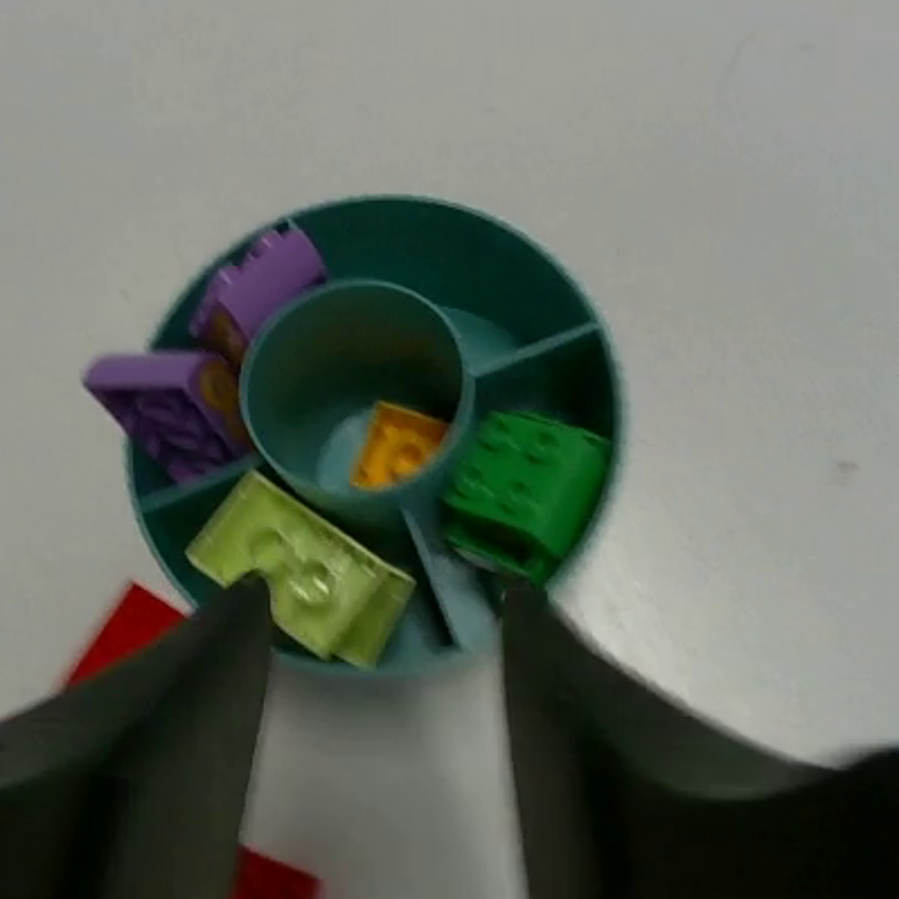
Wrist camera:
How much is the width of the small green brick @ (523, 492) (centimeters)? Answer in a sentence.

The true width of the small green brick @ (523, 492) is 3.8 centimeters.

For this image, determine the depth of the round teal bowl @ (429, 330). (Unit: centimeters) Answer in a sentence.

The range from the camera to the round teal bowl @ (429, 330) is 25.1 centimeters.

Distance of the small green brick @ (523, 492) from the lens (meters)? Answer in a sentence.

The camera is separated from the small green brick @ (523, 492) by 0.241 meters.

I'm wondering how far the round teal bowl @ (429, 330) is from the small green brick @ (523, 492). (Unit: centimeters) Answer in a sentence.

The distance of the small green brick @ (523, 492) from the round teal bowl @ (429, 330) is about 5.4 centimeters.

